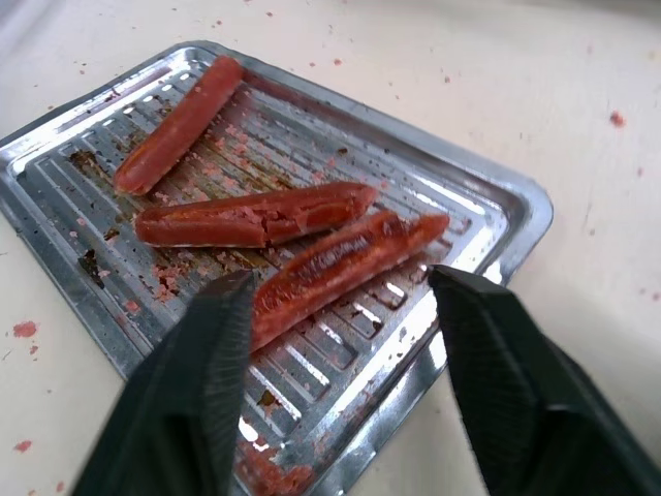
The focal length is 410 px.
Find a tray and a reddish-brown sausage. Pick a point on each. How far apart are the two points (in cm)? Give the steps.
Tray: pixel (332, 388), depth: about 12.1 cm
Reddish-brown sausage: pixel (157, 155), depth: about 17.6 cm
Difference in the image plane: about 11.1 cm
Depth difference = 17.6 - 12.1 = 5.5 cm
Straight-line distance = sqrt(difference in the image plane^2 + depth difference^2) = sqrt(11.1^2 + 5.5^2) = 12.4 cm
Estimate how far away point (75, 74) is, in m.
0.27
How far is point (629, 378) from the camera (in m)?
0.11
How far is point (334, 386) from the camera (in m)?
0.12
